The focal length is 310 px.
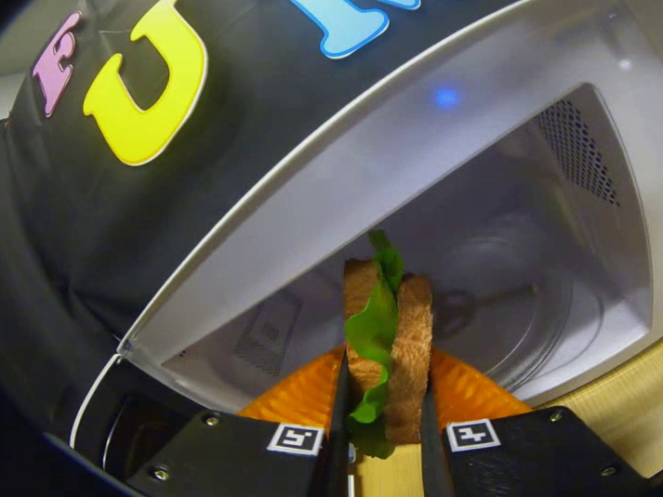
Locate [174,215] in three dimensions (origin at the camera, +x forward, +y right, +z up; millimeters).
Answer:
(518, -305, 63)

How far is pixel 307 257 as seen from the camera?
9.6cm

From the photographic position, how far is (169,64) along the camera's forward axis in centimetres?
35.1

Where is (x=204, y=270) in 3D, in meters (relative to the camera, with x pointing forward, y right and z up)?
(0.102, -0.047, -0.010)

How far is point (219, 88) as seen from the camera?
0.373m

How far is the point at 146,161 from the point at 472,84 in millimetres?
550

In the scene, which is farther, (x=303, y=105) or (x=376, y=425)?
(x=303, y=105)

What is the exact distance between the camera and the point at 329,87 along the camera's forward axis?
356 mm

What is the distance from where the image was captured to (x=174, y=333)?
0.132m

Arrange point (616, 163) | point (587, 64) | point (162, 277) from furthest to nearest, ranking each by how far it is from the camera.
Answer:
1. point (162, 277)
2. point (616, 163)
3. point (587, 64)

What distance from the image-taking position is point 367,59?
0.327 metres

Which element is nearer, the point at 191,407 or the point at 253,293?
the point at 253,293

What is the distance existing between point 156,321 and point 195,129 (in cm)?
39.9

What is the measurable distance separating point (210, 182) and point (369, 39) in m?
0.347

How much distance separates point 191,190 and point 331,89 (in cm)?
30.1

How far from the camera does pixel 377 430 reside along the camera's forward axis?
10.0cm

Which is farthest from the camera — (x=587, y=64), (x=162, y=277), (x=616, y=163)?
(x=162, y=277)

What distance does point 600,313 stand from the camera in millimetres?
136

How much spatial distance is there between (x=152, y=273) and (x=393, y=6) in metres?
0.688

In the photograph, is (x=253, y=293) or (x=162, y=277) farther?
(x=162, y=277)

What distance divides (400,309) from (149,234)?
57.1 cm

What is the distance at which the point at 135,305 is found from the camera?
1.840ft

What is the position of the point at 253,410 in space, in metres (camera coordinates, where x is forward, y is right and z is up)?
(0.085, -0.028, -0.062)
